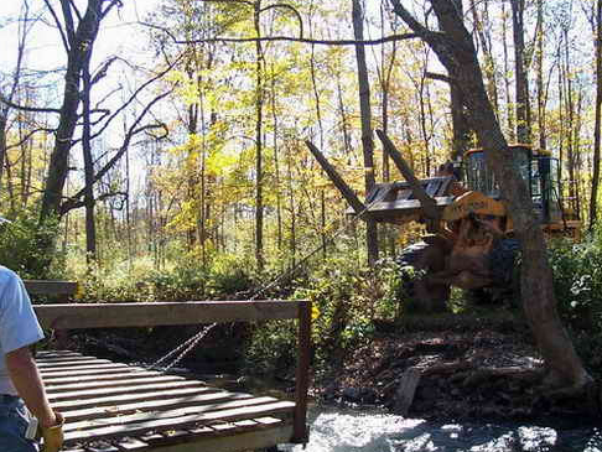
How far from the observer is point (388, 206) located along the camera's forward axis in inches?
453

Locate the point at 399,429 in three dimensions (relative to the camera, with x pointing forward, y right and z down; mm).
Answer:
(8575, 1293, 2668)

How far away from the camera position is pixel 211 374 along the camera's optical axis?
1324 centimetres

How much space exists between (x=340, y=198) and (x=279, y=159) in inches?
172

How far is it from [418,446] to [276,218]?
81.9 feet

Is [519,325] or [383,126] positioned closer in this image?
[519,325]

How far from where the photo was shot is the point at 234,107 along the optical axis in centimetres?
1917

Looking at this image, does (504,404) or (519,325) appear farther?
(519,325)

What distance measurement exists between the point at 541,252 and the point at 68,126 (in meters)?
14.4

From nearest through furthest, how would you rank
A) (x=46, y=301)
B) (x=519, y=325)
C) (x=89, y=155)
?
1. (x=519, y=325)
2. (x=46, y=301)
3. (x=89, y=155)

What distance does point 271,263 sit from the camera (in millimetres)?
17262

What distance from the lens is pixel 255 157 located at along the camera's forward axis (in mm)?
20783

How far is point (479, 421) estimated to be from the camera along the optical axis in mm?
8877

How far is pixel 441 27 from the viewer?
8947 millimetres

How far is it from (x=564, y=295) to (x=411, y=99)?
1886cm

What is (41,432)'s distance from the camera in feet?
9.40

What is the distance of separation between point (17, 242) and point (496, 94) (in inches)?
659

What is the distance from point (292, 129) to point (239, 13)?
5.87m

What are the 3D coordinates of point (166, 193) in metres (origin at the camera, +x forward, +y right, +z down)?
(38.67, -7.75, -1.86)

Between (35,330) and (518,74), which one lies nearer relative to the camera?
(35,330)

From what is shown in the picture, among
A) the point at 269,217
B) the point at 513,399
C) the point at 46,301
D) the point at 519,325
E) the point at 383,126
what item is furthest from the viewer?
the point at 269,217

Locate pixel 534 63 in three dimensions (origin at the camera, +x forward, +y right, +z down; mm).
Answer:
(26461, 9459, -6576)

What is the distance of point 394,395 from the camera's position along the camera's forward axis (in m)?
10.0
